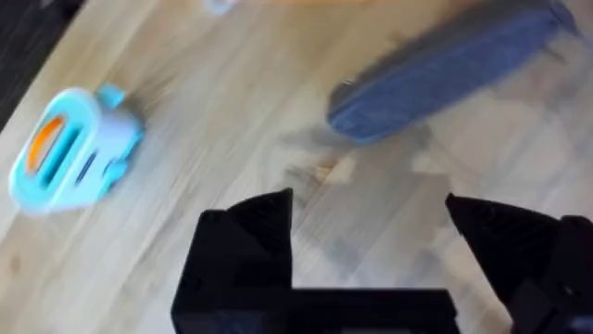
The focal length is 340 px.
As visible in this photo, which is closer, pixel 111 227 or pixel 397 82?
pixel 397 82

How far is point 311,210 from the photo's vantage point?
401 millimetres

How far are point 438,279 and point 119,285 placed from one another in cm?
41.0

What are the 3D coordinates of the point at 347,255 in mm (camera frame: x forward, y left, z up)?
(399, -64, -101)

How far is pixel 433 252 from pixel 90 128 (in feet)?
1.305

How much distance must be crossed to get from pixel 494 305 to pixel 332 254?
0.187 metres

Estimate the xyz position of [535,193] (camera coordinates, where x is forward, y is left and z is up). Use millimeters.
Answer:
(361, -258, -25)

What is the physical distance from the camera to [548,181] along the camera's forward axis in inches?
14.08

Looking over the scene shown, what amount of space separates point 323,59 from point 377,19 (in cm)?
7.1

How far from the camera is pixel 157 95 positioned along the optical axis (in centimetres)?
42.2

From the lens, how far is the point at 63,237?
1.527 ft

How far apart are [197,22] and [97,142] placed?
181mm

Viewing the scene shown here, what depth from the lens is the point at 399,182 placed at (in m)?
0.382

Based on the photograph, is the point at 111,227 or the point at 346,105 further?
the point at 111,227

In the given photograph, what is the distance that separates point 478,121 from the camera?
0.364 m

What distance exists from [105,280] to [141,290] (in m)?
0.055

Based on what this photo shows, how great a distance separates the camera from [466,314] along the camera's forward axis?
0.383 metres

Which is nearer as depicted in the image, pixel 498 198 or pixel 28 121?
pixel 498 198

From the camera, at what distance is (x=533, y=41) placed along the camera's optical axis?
1.092 feet

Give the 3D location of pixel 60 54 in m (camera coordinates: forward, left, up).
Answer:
(0.438, 0.303, 0.150)

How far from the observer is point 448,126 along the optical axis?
369 millimetres
